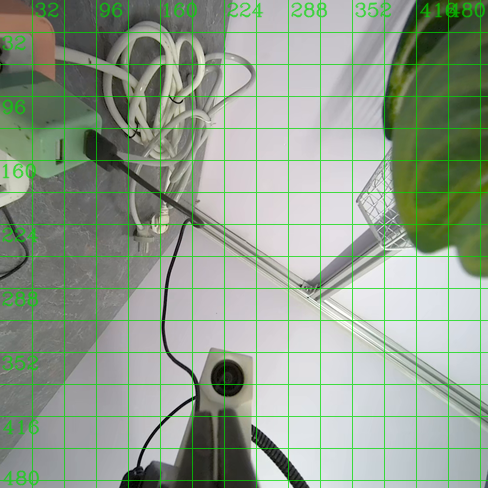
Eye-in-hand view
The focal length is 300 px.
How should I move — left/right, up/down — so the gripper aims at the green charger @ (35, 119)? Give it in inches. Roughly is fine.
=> left 3 and up 3
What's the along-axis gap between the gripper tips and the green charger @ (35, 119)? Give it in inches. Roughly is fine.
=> 3
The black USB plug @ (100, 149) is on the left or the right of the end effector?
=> left
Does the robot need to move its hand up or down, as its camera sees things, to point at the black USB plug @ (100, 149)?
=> up
